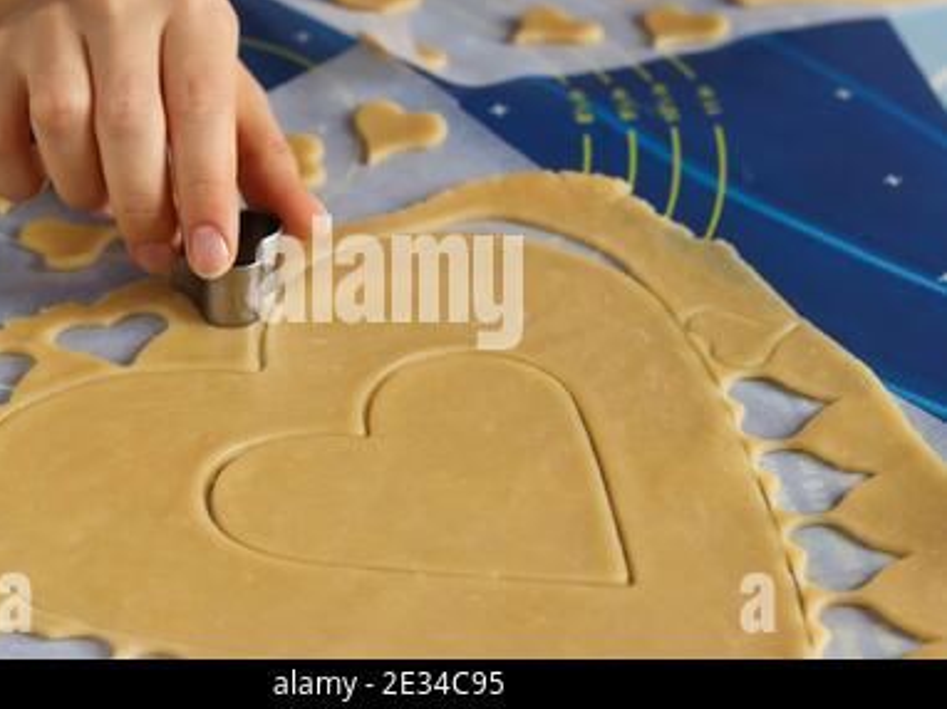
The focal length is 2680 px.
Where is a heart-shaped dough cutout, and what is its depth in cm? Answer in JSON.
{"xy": [437, 484], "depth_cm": 62.8}
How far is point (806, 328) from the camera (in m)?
0.68
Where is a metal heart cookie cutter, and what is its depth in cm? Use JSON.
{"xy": [241, 278], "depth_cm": 67.5}
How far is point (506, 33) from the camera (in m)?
0.81
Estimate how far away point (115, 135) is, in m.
0.67
